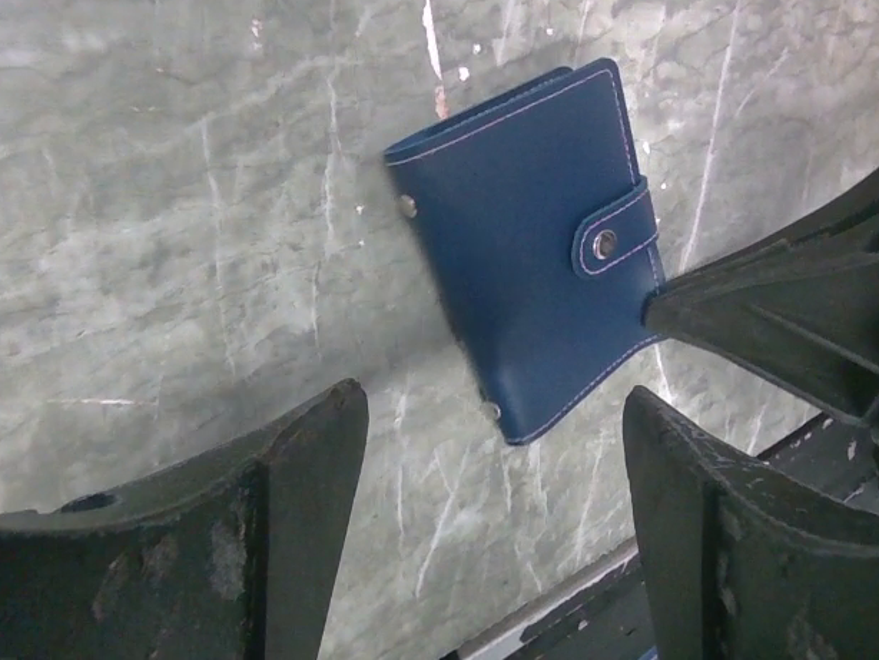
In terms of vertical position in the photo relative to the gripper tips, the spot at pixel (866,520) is further down.
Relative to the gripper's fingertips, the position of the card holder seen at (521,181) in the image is higher.
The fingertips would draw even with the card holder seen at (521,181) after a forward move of 6.5 cm.
